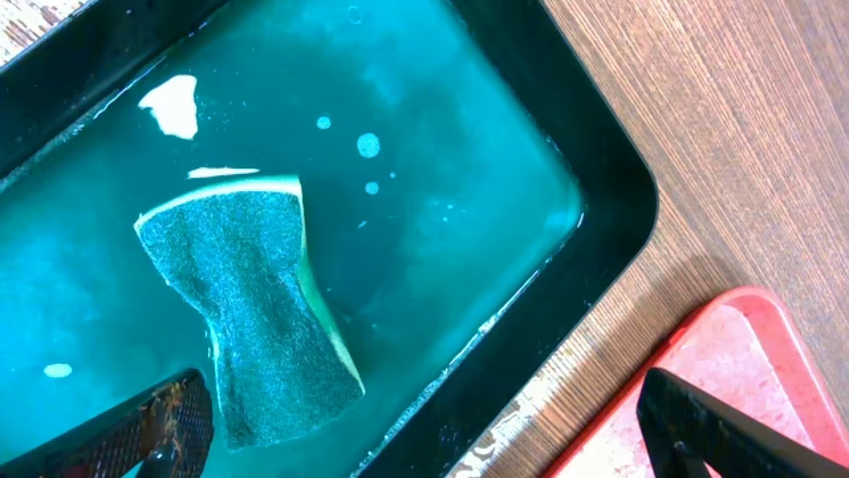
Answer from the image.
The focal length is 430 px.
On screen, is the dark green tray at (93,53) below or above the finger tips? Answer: above
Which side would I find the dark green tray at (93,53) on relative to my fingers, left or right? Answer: left
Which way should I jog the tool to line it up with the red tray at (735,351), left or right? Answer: right
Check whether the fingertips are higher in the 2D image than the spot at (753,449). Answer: yes
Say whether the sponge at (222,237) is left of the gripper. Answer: yes
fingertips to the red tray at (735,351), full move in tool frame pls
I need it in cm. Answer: 19.5cm to the right, 10.8cm down and 13.9cm forward
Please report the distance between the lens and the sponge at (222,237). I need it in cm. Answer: about 14.2cm
